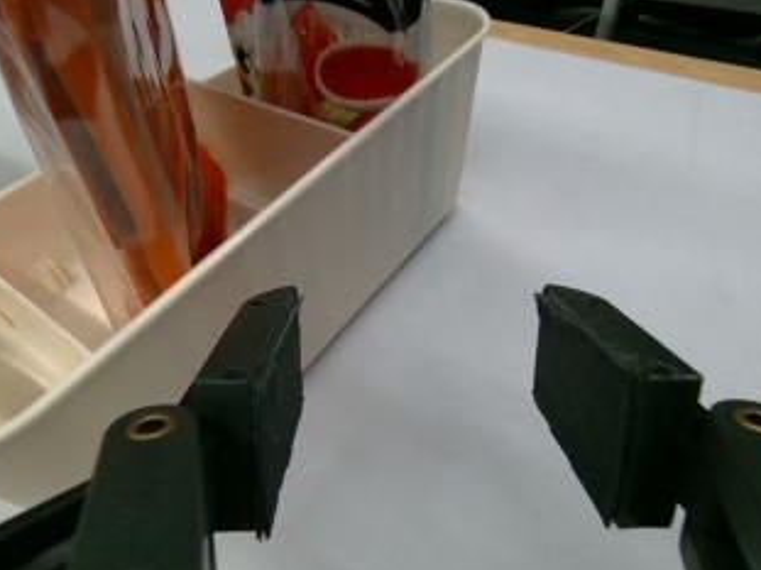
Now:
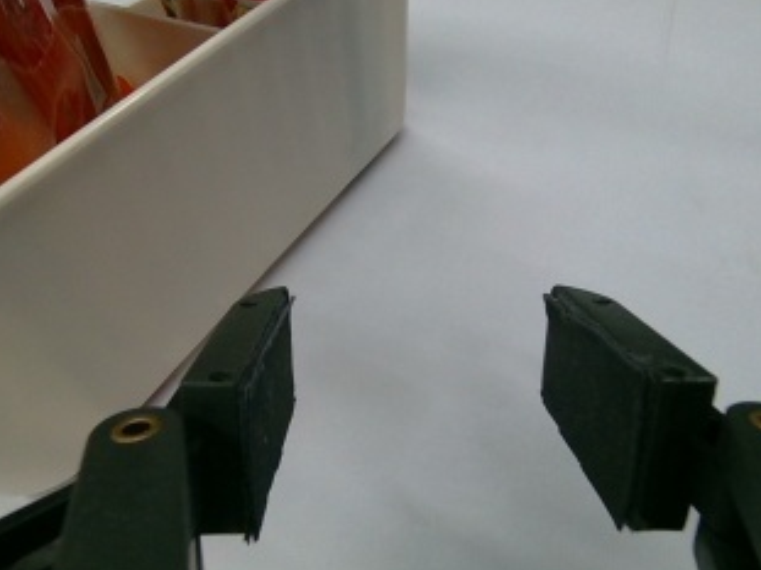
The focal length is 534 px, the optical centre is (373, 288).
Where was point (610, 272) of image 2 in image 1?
hidden
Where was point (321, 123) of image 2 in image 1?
[395, 210]
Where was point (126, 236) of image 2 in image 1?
hidden
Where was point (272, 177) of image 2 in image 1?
[352, 259]
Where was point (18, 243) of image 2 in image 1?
[171, 331]
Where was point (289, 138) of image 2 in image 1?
[370, 225]
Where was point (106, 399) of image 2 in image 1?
hidden
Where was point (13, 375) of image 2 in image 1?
hidden
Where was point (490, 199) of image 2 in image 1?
[534, 280]
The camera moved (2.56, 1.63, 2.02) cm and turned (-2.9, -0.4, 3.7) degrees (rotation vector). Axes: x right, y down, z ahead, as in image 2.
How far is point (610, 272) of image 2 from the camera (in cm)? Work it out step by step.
Match in image 1: hidden, so can't triangulate
Depth by eye ≈ 19.2 cm
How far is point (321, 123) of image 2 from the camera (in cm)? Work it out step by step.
Match in image 1: (395, 210)
Lens distortion: small
Corrected for the turn = (395, 210) rotated by (2.9, 0.4, -3.7) degrees = (393, 181)
Shift in x = 393 − 321 = 72 px
Pixels from centre = 393 − 373 = 20 px
Depth = (focal length × move right − pixels from centre × move ahead) ÷ shift = (534 × 2.56 − 20 × 2.02) ÷ 72 = (1367.04 − 40.4) ÷ 72 = 1326.64 ÷ 72 = 18.4 cm
